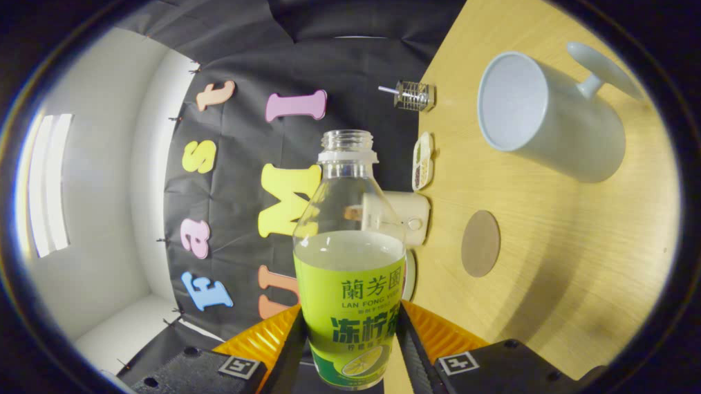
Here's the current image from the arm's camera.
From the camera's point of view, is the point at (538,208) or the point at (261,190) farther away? the point at (261,190)
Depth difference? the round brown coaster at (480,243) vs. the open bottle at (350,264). ~171 mm
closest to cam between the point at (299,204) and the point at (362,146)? the point at (362,146)
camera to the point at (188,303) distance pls ~876 mm
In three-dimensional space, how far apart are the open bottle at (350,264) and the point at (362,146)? ~64 mm
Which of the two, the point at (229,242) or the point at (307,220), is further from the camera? the point at (229,242)
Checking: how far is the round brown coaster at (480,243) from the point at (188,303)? ~1425 mm
